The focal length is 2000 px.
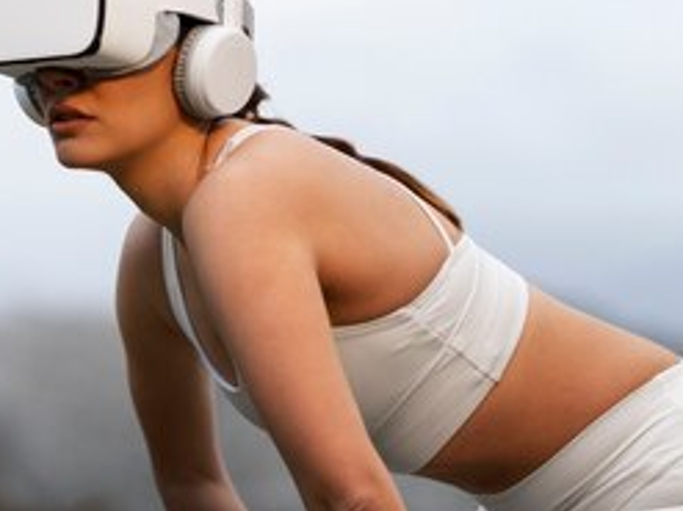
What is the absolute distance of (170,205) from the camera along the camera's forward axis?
98.4 inches

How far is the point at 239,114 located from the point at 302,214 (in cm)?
31

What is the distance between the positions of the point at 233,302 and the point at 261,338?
0.18ft

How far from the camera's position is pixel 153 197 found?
8.18 feet

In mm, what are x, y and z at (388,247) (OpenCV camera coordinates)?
(57, -10, 2444)

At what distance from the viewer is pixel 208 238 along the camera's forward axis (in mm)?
2297

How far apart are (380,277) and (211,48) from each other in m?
0.35

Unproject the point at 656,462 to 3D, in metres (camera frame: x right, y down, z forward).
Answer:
(0.40, 0.26, 2.56)

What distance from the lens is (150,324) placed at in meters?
2.82

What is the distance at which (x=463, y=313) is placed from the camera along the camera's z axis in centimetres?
251

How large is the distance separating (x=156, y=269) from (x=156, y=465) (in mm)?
338

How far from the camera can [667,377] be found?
2671 mm

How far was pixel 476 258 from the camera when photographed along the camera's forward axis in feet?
8.49

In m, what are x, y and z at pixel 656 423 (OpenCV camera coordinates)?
(0.40, 0.22, 2.60)

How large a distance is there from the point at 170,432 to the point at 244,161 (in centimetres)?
64

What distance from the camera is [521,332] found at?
259 centimetres

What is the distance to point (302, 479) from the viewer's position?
2250 mm

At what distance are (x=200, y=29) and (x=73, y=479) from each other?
11.8m
